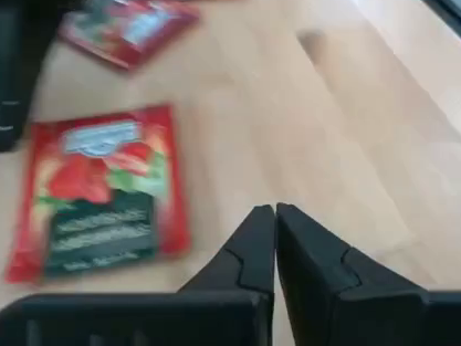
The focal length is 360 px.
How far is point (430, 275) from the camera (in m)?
0.125
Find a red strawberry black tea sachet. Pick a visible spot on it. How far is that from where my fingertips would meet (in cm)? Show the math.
Where the fingertips would meet: at (270, 213), depth ≈ 11.0 cm
Red strawberry black tea sachet: at (103, 212), depth ≈ 14.1 cm
Ahead = object depth − fingertip depth = 14.1 − 11.0 = 3.1 cm
Right of the fingertips ≈ -6.3 cm
Down from the fingertips ≈ 0.5 cm
Straight-line distance = √(ahead² + right² + down²) = √(3.1² + (-6.3)² + 0.5²) = 7.0 cm
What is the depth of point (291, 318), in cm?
8.8
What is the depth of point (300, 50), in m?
0.198
